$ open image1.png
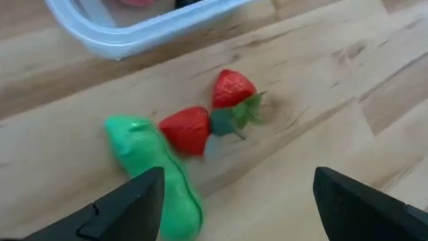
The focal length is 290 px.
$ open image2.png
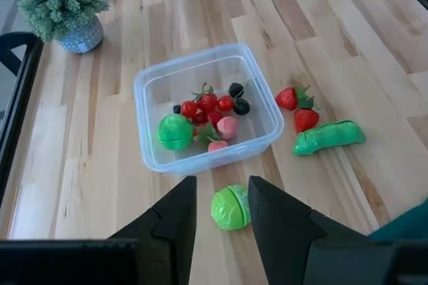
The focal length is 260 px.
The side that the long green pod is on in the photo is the right.
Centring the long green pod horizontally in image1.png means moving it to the right.
